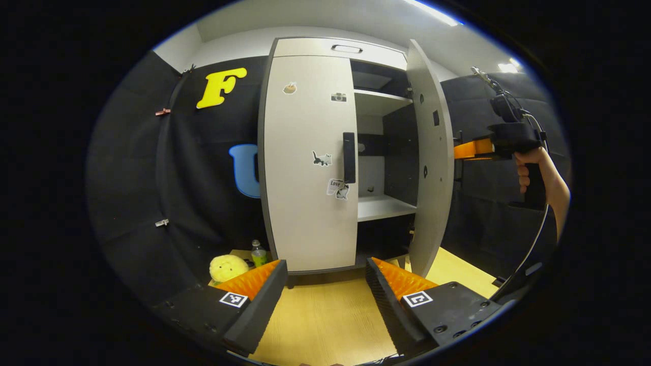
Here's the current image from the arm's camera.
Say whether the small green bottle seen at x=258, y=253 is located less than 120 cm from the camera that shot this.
Yes.
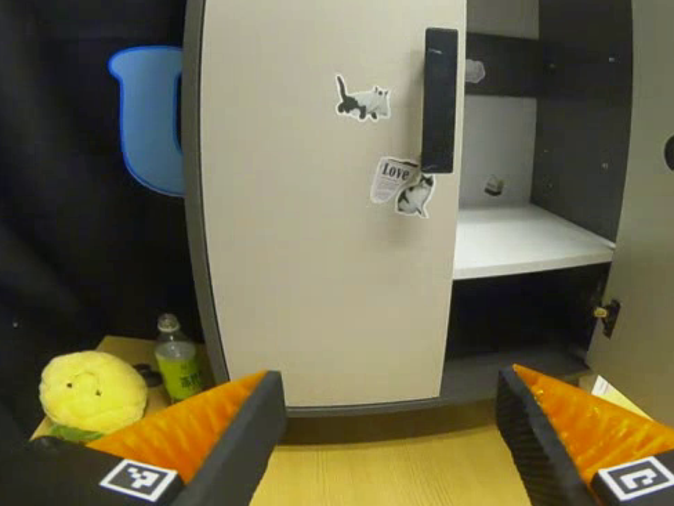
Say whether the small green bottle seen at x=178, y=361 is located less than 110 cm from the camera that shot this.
Yes.
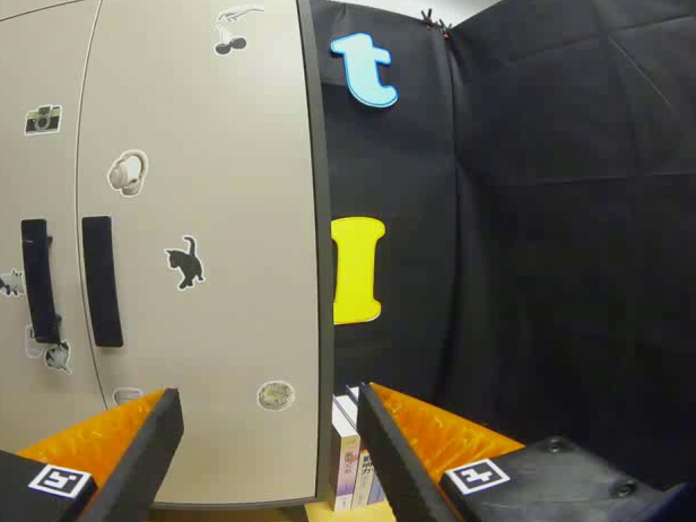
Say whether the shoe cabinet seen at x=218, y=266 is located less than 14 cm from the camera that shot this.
No.
